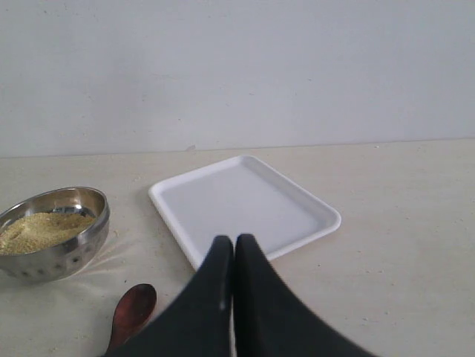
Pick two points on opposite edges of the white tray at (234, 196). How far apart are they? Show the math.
True span ≈ 19.8 cm
Edges: (173, 234), (305, 190)
Apparent span = √((305 - 173)² + (234 - 190)²) = 139 px
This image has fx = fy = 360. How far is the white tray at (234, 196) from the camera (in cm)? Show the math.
Distance = focal length × true span / apparent span = 360 × 19.8 / 139 = 51.3 cm
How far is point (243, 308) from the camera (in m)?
0.086
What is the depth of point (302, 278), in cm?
39.1
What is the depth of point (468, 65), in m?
0.572
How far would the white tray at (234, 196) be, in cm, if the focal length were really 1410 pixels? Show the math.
Distance = focal length × true span / apparent span = 1410 × 19.8 / 139 = 200.8 cm
